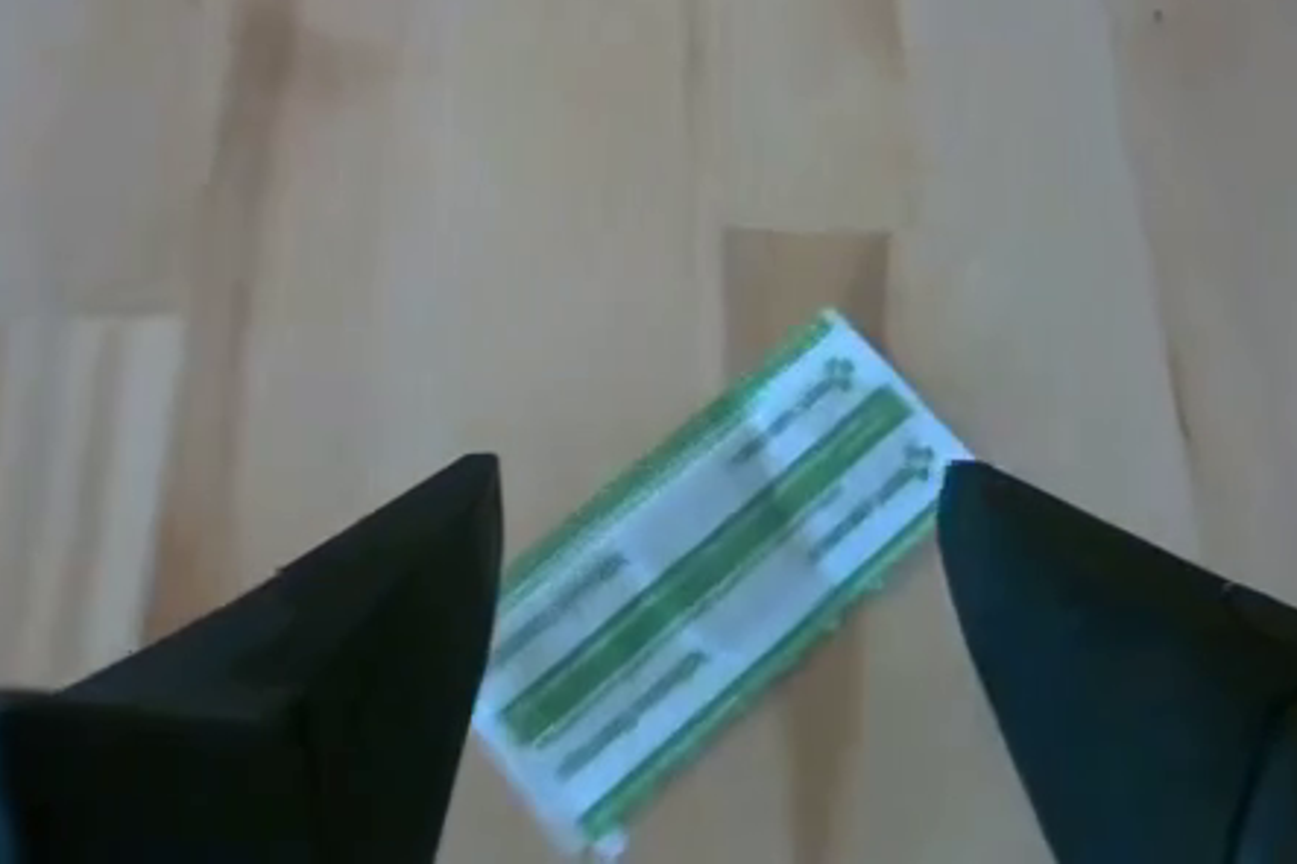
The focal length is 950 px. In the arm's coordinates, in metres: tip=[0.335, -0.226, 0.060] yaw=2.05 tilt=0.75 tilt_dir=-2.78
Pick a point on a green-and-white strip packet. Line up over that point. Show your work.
Green-and-white strip packet: at (721, 578)
Spot straight below the gripper: (686, 578)
Gap right in the image: about 0.007 m
Gap up in the image: about 0.000 m
Image right, in the arm's axes = (cos(yaw), sin(yaw)) = (cos(2.05), sin(2.05)) = (-0.461, 0.887)
Image up, in the arm's axes = (-sin(yaw), cos(yaw)) = (-0.887, -0.461)
Move = gap right * image right + gap up * image up = 0.007 * (-0.461, 0.887) + 0.000 * (-0.887, -0.461) = (-0.003, 0.006) m
Target = tip + move = (0.335, -0.226) + (-0.003, 0.006) = (0.332, -0.220) m
Length of the move = sqrt((-0.003)^2 + 0.006^2) = 0.007 m
Already lined up (within 0.02 m)? 0.007 < 0.02, so yes
